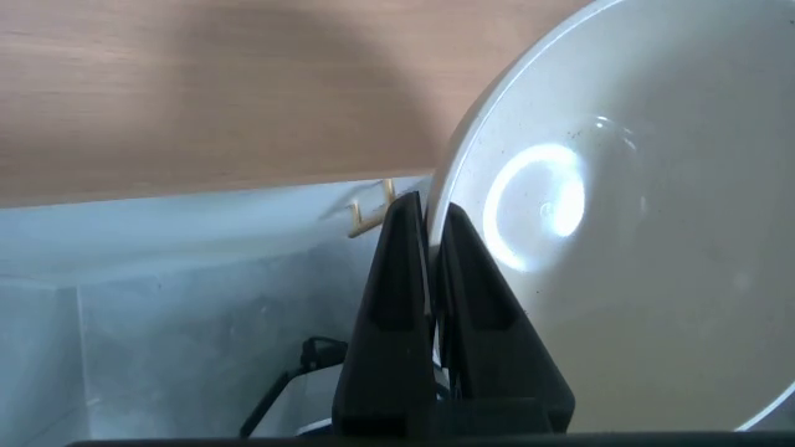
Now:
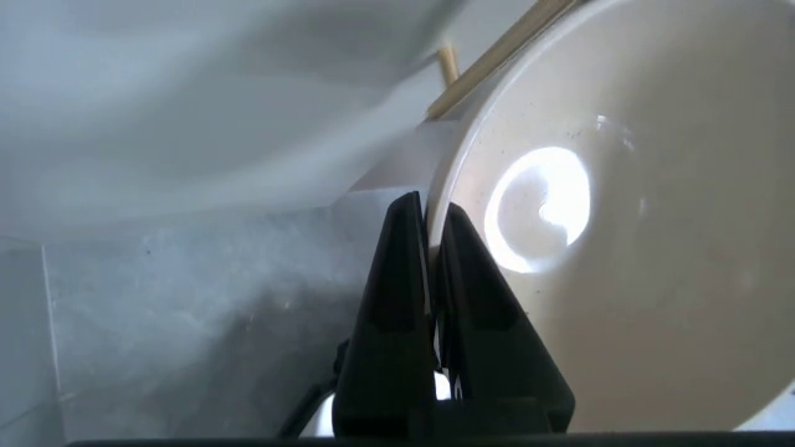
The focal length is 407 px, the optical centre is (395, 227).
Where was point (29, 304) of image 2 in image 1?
[68, 329]
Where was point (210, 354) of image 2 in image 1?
[207, 367]
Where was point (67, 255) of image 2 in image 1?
[95, 288]
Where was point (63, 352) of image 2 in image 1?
[92, 365]
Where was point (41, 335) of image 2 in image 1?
[76, 353]
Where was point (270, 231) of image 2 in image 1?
[257, 267]
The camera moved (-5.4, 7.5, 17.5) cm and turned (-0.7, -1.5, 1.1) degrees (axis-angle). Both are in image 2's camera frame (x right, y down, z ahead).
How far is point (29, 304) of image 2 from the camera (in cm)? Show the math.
Match in image 1: (68, 329)
Lens distortion: small
Without the rotation = (68, 329) rotated by (0.7, 1.5, -1.1) degrees = (88, 328)
Shift in x = 88 - 29 = 59 px
Pixels from centre = 88 - 395 = -307 px
Depth = (focal length · move right - pixels from centre · move ahead) / shift = (407 · (-5.4) - (-307) · 17.5) / 59 = (-2197.8 - (-5372.5)) / 59 = 3174.7 / 59 = 53.8 cm
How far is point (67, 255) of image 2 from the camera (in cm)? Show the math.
Match in image 1: (95, 288)
Lens distortion: small
Without the rotation = (95, 288) rotated by (0.7, 1.5, -1.1) degrees = (113, 287)
Shift in x = 113 - 67 = 46 px
Pixels from centre = 113 - 395 = -282 px
Depth = (focal length · move right - pixels from centre · move ahead) / shift = (407 · (-5.4) - (-282) · 17.5) / 46 = (-2197.8 - (-4935)) / 46 = 2737.2 / 46 = 59.5 cm
